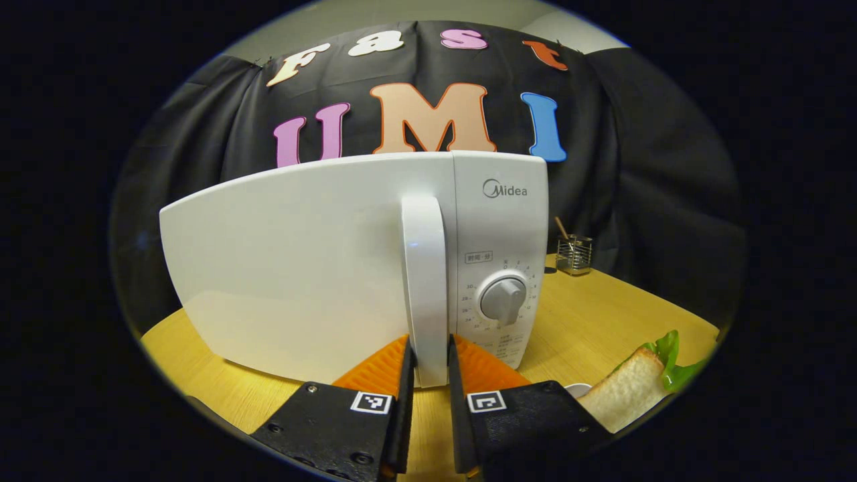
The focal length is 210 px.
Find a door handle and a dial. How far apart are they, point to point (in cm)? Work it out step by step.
Door handle: pixel (424, 281), depth ≈ 10.5 cm
Dial: pixel (503, 299), depth ≈ 14.0 cm
Gap in the image plane ≈ 6.0 cm
Depth gap = 14.0 - 10.5 = 3.5 cm
Total distance = √(gap in the image plane² + depth gap²) = √(6.0² + 3.5²) = 6.9 cm
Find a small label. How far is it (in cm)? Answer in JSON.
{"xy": [476, 258], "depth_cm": 13.7}
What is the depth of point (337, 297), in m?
0.14
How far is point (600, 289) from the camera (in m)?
0.35
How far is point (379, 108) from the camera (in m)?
0.49
